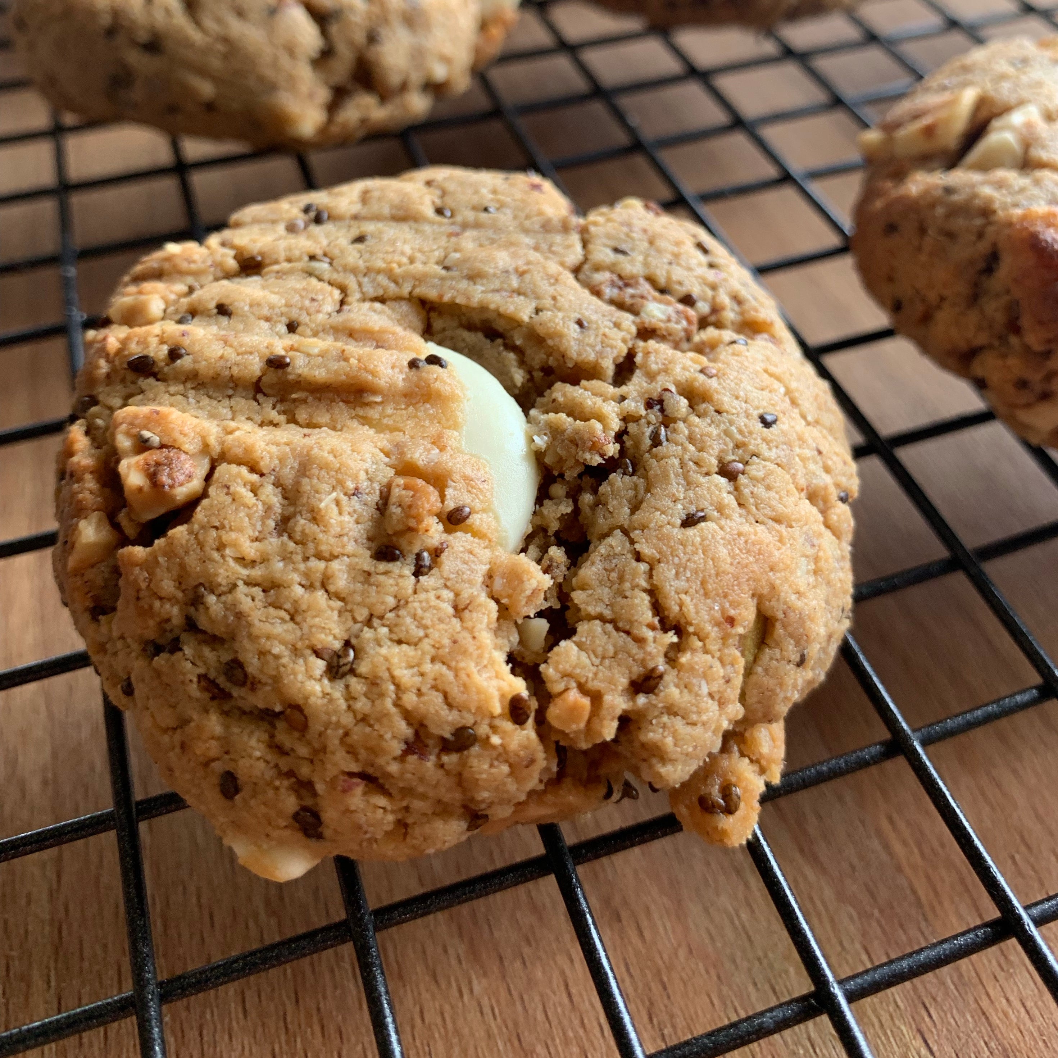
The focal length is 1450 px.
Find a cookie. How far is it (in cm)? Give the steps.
Pixel: (403, 543)
Opposite edges: (60, 505), (848, 530)
Size in the image = sqrt((848 - 60)^2 + (530 - 505)^2) = 788 px
Physical size: about 6.5 cm
Depth = focal length * physical size / size in the image = 1450 * 6.5 / 788 = 12.0 cm
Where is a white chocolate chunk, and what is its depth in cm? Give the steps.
Pixel: (498, 445)
Opposite edges: (467, 357), (520, 545)
Size in the image = sqrt((520 - 467)^2 + (545 - 357)^2) = 195 px
Physical size: about 1.7 cm
Depth = focal length * physical size / size in the image = 1450 * 1.7 / 195 = 12.6 cm
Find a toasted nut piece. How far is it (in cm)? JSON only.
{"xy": [274, 860], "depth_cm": 11.6}
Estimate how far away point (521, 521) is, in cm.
12.1
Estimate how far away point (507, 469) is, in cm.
12.2
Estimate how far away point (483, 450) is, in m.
0.122
